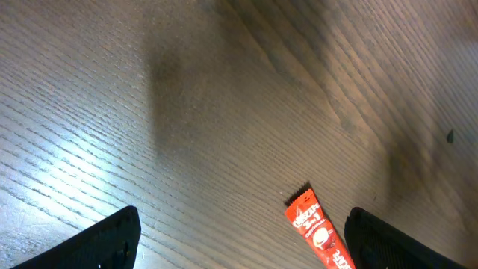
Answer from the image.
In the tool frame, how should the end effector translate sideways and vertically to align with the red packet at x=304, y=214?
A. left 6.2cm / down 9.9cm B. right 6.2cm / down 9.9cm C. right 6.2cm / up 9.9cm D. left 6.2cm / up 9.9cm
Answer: B
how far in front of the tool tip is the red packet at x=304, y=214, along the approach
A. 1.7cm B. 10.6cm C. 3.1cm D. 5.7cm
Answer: B
